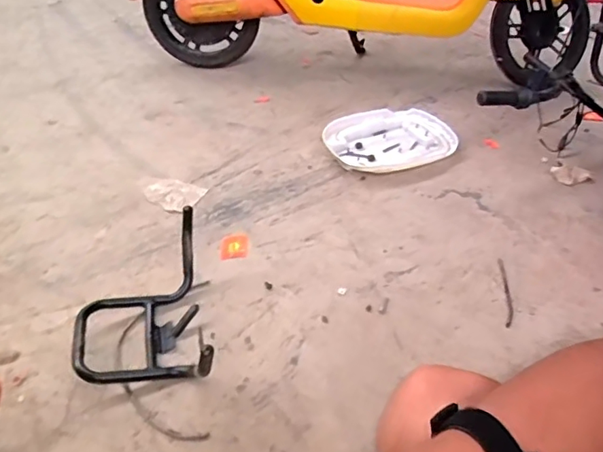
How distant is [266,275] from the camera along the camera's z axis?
3.515ft

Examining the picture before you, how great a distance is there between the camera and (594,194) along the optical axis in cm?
123.7

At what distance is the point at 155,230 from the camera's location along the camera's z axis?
119.8 cm

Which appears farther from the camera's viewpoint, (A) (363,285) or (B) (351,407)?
(A) (363,285)

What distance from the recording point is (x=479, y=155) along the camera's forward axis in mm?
1389

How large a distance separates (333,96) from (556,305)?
0.970 m

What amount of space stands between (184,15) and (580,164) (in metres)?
1.252

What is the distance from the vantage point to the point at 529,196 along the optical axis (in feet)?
4.089

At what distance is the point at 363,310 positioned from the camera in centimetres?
99.2

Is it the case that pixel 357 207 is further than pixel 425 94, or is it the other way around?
pixel 425 94

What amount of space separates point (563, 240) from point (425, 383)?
0.885 m

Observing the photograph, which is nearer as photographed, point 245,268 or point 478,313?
point 478,313

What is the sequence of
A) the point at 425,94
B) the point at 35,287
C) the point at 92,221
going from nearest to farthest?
the point at 35,287 → the point at 92,221 → the point at 425,94

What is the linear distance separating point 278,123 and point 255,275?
1.909ft

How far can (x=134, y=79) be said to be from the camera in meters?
1.719

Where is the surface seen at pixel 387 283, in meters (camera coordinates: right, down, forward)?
(0.172, 0.113, 1.044)

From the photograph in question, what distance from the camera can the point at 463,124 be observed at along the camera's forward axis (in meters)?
1.529

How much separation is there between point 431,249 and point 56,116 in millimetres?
1099

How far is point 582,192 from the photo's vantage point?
1250mm

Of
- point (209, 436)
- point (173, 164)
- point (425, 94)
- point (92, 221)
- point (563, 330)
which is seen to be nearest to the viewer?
point (209, 436)

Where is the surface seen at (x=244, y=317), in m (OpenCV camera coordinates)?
(-0.099, 0.164, 1.002)

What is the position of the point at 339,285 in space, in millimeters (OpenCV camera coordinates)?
(77, 115, 1042)

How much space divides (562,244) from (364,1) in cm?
93.2
